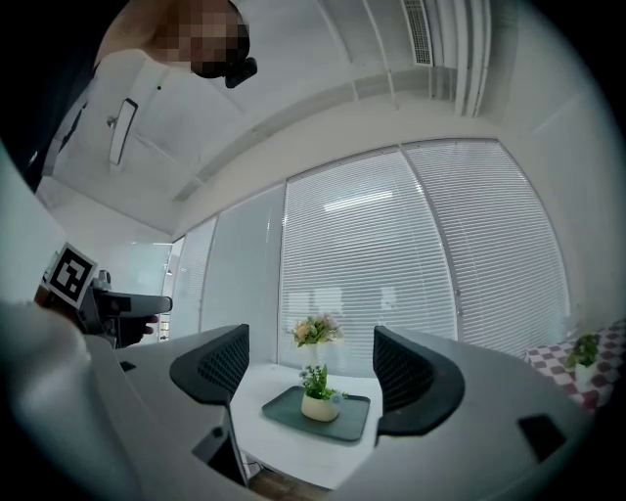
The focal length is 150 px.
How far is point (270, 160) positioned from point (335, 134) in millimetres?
851

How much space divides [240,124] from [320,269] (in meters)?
2.373

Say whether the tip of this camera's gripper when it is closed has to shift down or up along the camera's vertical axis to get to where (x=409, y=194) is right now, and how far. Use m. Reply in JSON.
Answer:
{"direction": "up", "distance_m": 0.412}

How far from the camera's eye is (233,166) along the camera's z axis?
2.229 meters

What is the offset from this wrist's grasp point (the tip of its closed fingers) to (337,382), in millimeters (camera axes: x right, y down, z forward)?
(131, 595, 462)

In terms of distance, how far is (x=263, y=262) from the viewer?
1164 millimetres

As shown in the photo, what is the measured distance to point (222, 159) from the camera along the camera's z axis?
2.249 m

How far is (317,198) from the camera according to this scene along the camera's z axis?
1.150m

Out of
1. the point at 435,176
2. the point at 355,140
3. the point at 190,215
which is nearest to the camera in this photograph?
the point at 435,176

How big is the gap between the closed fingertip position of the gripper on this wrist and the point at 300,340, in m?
0.634

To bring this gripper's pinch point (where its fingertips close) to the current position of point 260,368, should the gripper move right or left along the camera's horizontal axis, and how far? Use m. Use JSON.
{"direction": "left", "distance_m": 0.300}

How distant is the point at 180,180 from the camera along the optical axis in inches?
94.53

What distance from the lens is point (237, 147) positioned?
2.060 meters

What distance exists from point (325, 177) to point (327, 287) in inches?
35.51

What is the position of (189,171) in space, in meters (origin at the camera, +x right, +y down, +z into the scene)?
(-2.487, -1.558, 2.274)

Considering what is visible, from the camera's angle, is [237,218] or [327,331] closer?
[327,331]

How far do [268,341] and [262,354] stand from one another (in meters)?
0.122

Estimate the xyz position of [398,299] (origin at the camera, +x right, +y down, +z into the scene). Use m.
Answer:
(0.454, 0.270, 0.691)

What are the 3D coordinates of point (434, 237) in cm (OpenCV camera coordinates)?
(69.5, -6.5, 69.8)

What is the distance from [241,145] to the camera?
2043 mm

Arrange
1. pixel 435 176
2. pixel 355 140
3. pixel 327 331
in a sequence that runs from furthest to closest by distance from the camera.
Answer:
pixel 355 140, pixel 435 176, pixel 327 331

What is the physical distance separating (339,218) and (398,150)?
78.4cm

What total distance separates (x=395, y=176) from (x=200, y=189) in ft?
12.354

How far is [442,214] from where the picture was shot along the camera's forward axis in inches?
27.86

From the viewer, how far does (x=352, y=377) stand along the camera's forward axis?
2.011 ft

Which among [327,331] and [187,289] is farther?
[187,289]
